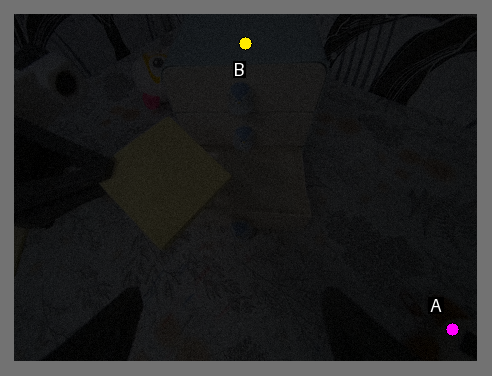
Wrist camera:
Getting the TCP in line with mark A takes 0.215 meters right and 0.113 meters down.
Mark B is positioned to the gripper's right.
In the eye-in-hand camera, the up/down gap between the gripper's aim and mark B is 0.123 meters up.
